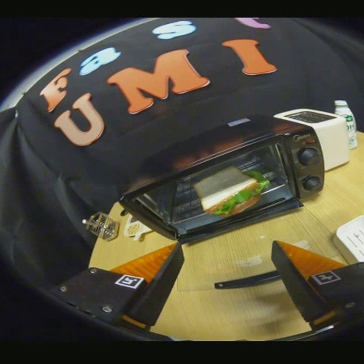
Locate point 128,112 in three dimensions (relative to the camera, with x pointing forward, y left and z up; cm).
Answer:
(66.3, 27.6, 33.5)

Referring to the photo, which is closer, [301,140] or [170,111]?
[301,140]

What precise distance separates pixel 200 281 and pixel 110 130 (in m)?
0.80

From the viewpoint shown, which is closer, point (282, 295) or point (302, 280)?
point (302, 280)

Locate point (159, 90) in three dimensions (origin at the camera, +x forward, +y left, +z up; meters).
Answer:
(0.582, 0.115, 0.400)

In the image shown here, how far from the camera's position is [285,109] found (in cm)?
51.7

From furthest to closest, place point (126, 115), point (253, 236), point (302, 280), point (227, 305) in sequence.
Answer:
1. point (126, 115)
2. point (253, 236)
3. point (227, 305)
4. point (302, 280)

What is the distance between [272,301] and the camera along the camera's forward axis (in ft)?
0.44

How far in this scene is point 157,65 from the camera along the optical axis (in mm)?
501

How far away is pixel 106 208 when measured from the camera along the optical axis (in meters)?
1.05

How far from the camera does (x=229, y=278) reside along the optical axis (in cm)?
20.7

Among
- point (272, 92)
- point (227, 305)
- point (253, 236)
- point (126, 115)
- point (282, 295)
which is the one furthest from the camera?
point (126, 115)

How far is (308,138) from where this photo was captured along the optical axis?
0.532ft

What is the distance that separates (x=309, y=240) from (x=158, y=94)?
0.72 meters

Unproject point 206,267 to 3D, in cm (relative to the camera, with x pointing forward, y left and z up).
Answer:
(24.8, -3.9, -15.7)

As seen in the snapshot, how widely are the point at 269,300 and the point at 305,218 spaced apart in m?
0.16

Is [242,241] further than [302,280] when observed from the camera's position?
Yes

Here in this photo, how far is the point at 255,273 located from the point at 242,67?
68.3 centimetres

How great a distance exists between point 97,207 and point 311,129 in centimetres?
128.8

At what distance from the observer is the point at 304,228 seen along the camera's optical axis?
193mm

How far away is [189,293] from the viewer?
8.57 inches

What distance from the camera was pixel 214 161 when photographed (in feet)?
0.70

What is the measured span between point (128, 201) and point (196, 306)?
0.709 feet
